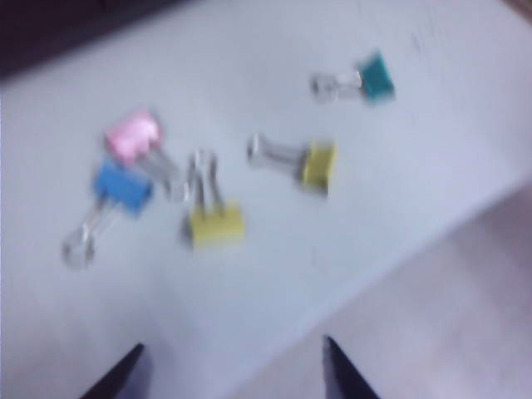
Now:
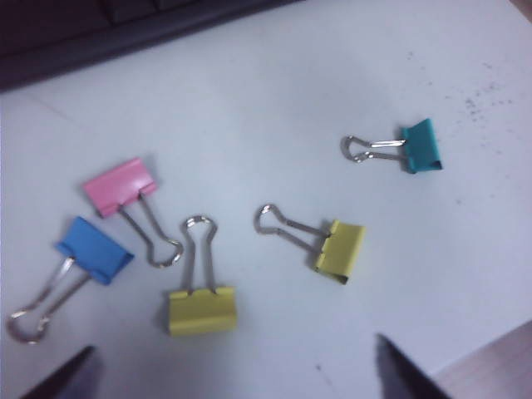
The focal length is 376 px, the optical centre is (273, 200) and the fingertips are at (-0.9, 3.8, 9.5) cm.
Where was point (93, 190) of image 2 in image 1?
[113, 138]
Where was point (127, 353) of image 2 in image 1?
[162, 263]
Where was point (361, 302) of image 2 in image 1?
[341, 204]
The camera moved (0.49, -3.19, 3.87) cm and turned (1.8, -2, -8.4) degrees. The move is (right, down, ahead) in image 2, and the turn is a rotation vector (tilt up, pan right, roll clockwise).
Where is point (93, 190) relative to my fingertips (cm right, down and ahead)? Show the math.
Same point in image 1: (113, 138)
Lens distortion: small
Without the rotation = (113, 138) rotated by (-1.8, 2, 8.4) degrees = (139, 130)
Disparity in y = 130 - 190 = -60 px
Pixels from centre = 130 - 200 = -70 px
Depth = (focal length * move down - pixels from centre * move ahead) / disparity = (376 * (-3.19) - (-70) * 3.87) / (-60) = (-1199.44 - (-270.9)) / (-60) = -928.54 / (-60) = 15.5 cm
Right of the camera = (x - centre x) * depth / focal length = (93 - 273) * 15.5 / 376 = -7.4 cm
Down from the camera = (y - centre y) * depth / focal length = (190 - 200) * 15.5 / 376 = -0.4 cm
From the fingertips = (right, down, depth) - fingertips = (-7.4, -0.4, 15.5) - (-0.9, 3.8, 9.5) = (-6.5, -4.2, 6.0) cm
Would closing now pinch that exact spot? no
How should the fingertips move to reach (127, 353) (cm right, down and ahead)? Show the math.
Same point in image 1: (162, 263)
Lens distortion: small
Without the rotation = (162, 263) rotated by (-1.8, 2, 8.4) degrees = (167, 259)
Disparity in y = 259 - 353 = -94 px
Pixels from centre = 259 - 200 = 59 px
Depth = (focal length * move down - pixels from centre * move ahead) / disparity = (376 * (-3.19) - 59 * 3.87) / (-94) = (-1199.44 - 228.33) / (-94) = -1427.77 / (-94) = 15.2 cm
Right of the camera = (x - centre x) * depth / focal length = (127 - 273) * 15.2 / 376 = -5.9 cm
Down from the camera = (y - centre y) * depth / focal length = (353 - 200) * 15.2 / 376 = 6.2 cm
From the fingertips = (right, down, depth) - fingertips = (-5.9, 6.2, 15.2) - (-0.9, 3.8, 9.5) = (-5.0, 2.4, 5.7) cm
Would closing now pinch that exact spot? no
